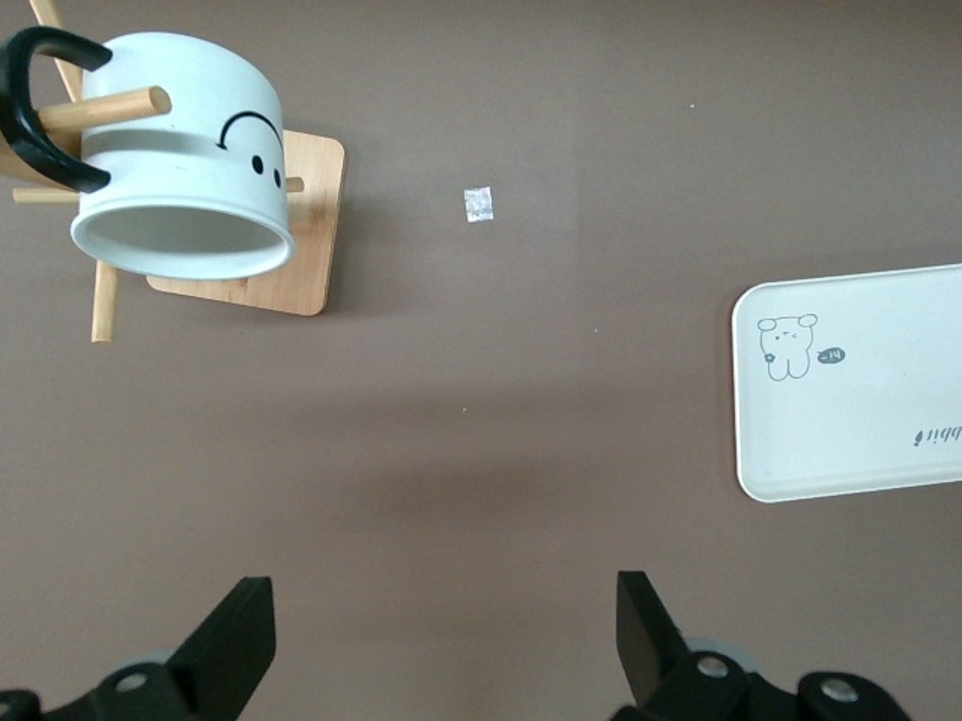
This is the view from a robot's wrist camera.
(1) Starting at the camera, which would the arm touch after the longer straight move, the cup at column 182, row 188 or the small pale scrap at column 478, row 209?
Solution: The small pale scrap.
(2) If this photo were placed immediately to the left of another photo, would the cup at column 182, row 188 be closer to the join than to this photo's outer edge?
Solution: No.
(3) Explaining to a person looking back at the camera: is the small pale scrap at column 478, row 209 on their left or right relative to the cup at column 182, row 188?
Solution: Left.
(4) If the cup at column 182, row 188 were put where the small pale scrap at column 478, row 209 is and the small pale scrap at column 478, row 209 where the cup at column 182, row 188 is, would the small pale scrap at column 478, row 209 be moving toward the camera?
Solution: Yes.
